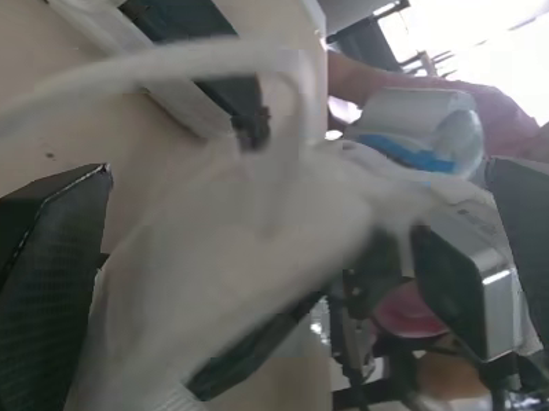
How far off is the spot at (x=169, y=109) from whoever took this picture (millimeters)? 269 mm
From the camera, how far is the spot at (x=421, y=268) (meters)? 0.193 m
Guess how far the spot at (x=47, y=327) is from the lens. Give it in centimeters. 7.2 cm
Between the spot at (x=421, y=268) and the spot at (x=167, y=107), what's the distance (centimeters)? 14.7 cm
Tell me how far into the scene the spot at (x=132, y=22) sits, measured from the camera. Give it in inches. 8.8 in
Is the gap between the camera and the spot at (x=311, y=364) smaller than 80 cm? yes
